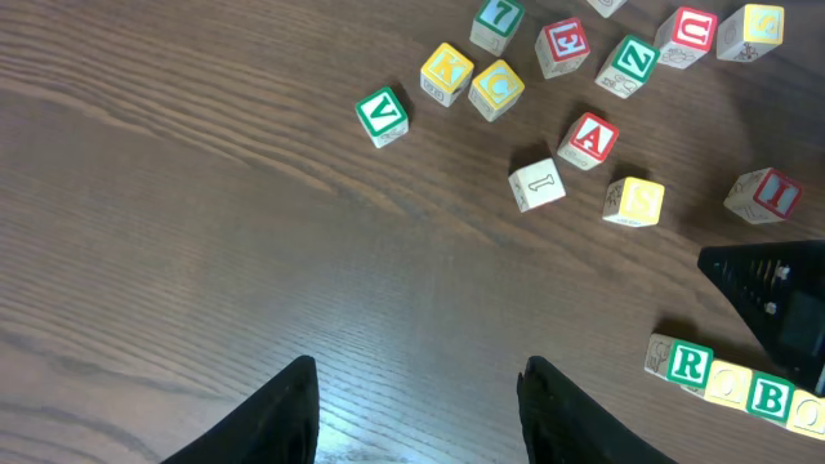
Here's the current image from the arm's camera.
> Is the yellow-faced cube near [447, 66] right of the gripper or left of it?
Right.
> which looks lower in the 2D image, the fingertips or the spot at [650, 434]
The spot at [650, 434].
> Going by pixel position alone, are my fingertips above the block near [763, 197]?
No.
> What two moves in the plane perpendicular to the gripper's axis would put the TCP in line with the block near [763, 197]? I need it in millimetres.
258mm right / 39mm down.
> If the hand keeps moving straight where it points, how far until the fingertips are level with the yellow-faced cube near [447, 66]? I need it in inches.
Approx. 10.5in.
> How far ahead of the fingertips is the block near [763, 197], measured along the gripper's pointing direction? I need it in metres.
Approx. 0.217m.
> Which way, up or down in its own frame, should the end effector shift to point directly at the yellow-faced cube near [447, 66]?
Up.
